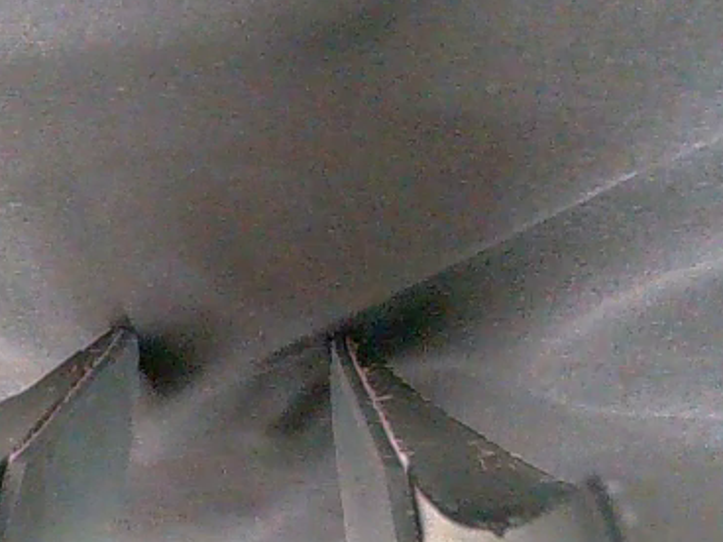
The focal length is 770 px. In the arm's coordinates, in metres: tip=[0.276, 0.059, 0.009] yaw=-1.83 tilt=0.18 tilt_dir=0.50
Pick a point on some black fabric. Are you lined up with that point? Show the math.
Black fabric: pixel (22, 67)
Spot straight below the gripper: (230, 349)
Offset right in the image ≈ -0.028 m
Offset up in the image ≈ 0.060 m
Image right, in the arm's axes = (cos(yaw), sin(yaw)) = (cos(-1.83), sin(-1.83)) = (-0.256, -0.967)
Image up, in the arm's axes = (-sin(yaw), cos(yaw)) = (0.967, -0.256)
Move = offset right × image right + offset up × image up = -0.028 × (-0.256, -0.967) + 0.060 × (0.967, -0.256) = (0.065, 0.012) m
Goal = tip + move = (0.276, 0.059) + (0.065, 0.012) = (0.341, 0.071) m
Length of the move = √(0.065² + 0.012²) = 0.066 m
Lined up (within 0.02 m)? 0.066 ≥ 0.02, so no
